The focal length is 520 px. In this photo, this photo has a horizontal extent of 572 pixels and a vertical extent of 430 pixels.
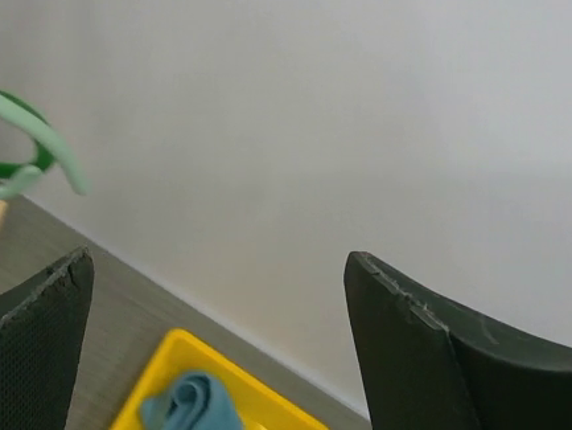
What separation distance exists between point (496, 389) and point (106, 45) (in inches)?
21.14

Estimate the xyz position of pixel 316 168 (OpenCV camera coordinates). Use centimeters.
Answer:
(3.1, -4.9, 55.6)

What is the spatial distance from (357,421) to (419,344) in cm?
72.6

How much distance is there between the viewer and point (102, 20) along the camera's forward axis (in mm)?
506

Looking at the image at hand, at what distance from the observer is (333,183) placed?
1.846 feet

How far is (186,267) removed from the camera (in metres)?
0.701

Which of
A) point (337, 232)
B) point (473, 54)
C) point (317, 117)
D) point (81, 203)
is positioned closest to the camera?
point (473, 54)

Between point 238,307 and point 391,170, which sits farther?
point 238,307

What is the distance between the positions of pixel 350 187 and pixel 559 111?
0.201m

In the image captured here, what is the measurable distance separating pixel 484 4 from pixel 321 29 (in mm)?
133

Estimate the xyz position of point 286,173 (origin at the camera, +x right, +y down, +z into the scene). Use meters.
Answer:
(-0.001, -0.045, 0.570)

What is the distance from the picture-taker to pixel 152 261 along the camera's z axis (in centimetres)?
71.2

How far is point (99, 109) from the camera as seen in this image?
57.6 centimetres

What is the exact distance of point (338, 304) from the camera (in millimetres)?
669

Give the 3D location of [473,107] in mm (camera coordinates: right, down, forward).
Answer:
(168, -97, 480)

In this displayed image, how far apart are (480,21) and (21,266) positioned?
0.582 m

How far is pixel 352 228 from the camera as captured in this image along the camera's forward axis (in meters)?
0.593

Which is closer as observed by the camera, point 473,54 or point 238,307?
point 473,54

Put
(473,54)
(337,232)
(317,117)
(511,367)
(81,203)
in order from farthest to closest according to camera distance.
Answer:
1. (81,203)
2. (337,232)
3. (317,117)
4. (473,54)
5. (511,367)

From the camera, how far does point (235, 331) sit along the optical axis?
748 mm

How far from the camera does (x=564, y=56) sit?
0.438 meters

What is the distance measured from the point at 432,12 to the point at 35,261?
1.794ft

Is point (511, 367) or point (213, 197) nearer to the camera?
point (511, 367)
